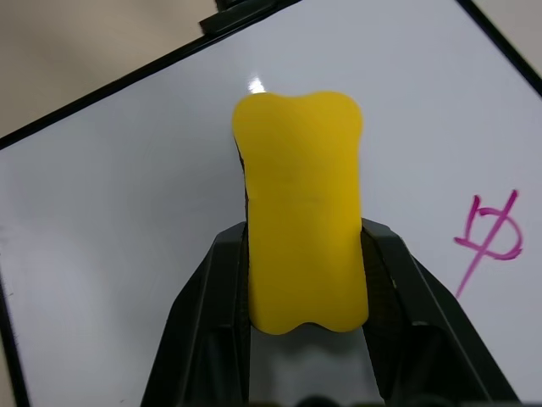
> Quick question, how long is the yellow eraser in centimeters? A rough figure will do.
Somewhere around 6cm.
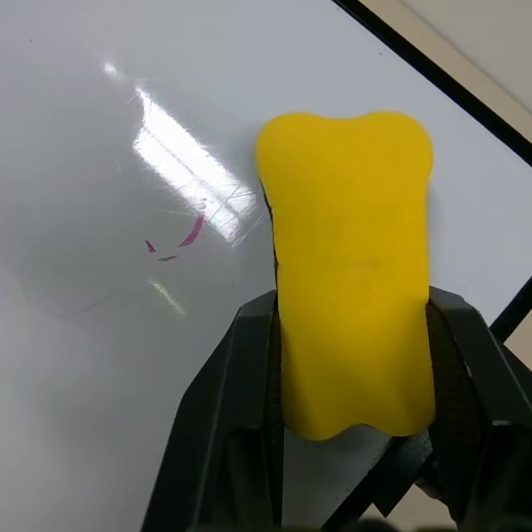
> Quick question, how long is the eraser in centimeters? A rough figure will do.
Somewhere around 6cm.
